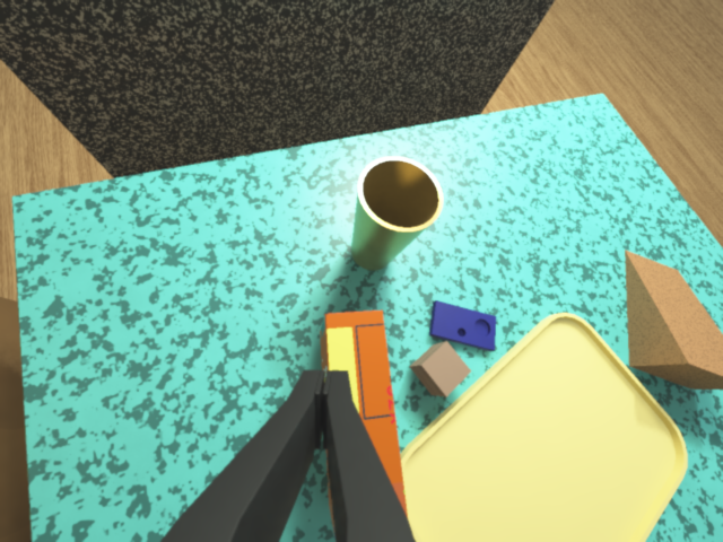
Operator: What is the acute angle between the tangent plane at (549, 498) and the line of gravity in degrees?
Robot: approximately 90 degrees
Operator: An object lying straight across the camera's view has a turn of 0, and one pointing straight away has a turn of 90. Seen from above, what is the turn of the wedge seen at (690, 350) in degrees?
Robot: approximately 72 degrees
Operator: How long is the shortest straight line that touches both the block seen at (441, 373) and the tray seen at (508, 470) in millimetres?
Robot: approximately 19 millimeters
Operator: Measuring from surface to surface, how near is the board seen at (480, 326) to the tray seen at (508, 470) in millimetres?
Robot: approximately 12 millimeters
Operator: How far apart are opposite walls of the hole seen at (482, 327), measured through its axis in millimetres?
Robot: approximately 19 millimeters
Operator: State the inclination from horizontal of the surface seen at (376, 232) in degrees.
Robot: approximately 85 degrees
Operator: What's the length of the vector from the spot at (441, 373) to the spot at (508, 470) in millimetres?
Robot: approximately 118 millimeters
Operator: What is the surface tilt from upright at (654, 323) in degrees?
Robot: approximately 0 degrees
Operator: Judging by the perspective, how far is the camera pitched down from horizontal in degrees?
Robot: approximately 68 degrees
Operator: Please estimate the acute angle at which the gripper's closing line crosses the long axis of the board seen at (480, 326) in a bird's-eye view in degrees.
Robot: approximately 12 degrees
